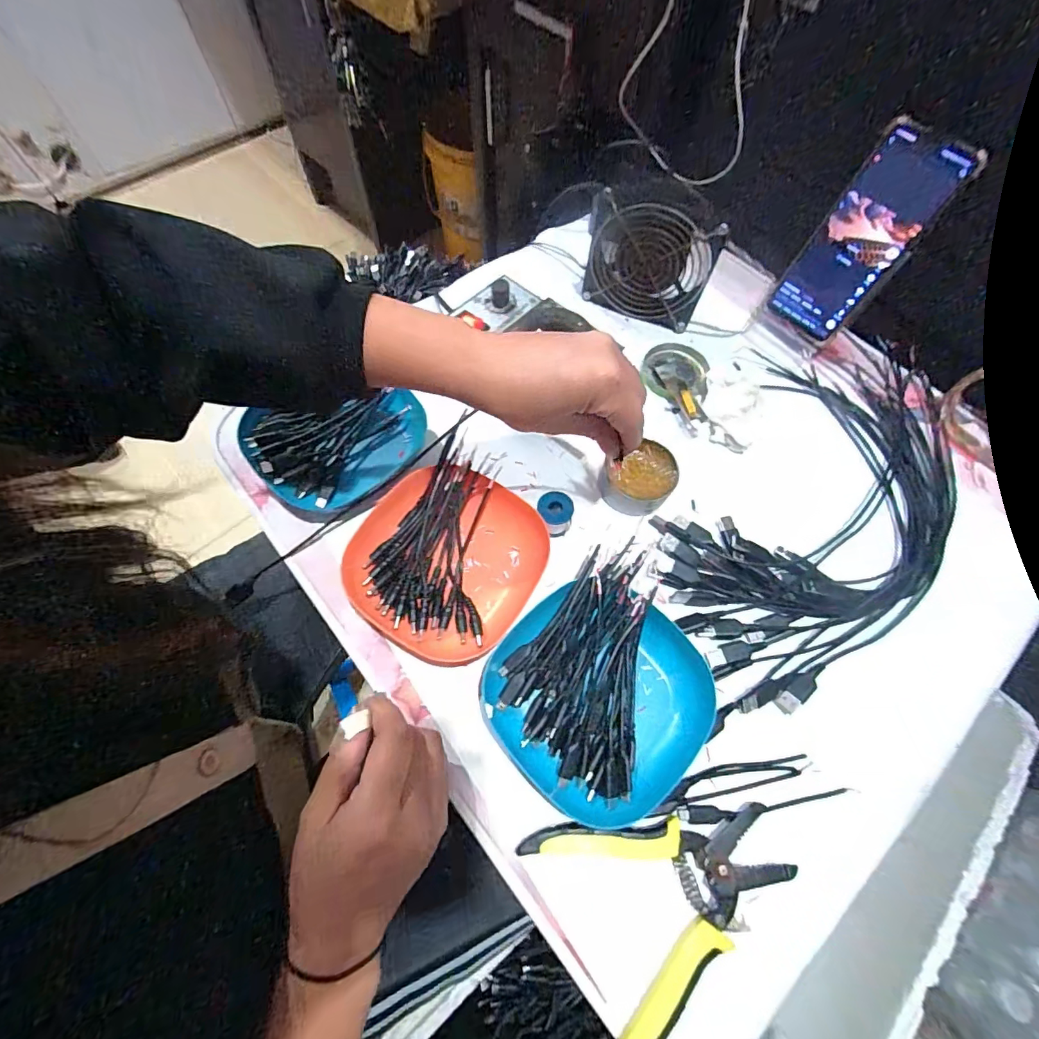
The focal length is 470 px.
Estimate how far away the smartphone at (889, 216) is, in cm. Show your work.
Edges: (947, 138), (791, 325)
True size parallel to the image plane ≈ 22.5 cm
Size in the image = √((947 − 791)² + (325 − 138)²) = 244 px
Distance from the camera = focal length × true size ÷ size in the image = 470 × 22.5 ÷ 244 = 43.3 cm
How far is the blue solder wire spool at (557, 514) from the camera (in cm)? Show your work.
Edges: (554, 491), (554, 537)
True size parallel to the image plane ≈ 3.9 cm
Size in the image = 537 − 491 = 46 px
Distance from the camera = focal length × true size ÷ size in the image = 470 × 3.9 ÷ 46 = 39.8 cm
